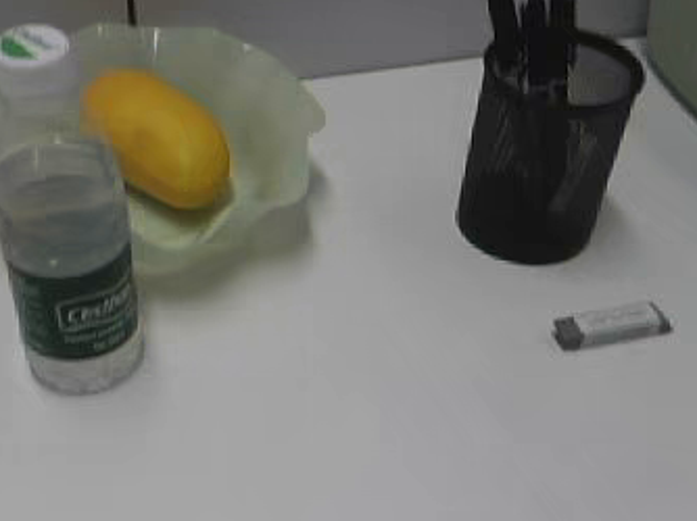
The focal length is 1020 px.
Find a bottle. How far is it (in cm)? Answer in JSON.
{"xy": [59, 190], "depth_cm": 43.5}
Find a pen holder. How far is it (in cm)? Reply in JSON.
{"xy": [545, 144], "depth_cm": 52.4}
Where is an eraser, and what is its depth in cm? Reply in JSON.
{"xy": [629, 321], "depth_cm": 53.2}
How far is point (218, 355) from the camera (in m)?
0.527
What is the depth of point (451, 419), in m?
0.498
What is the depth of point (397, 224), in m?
0.604
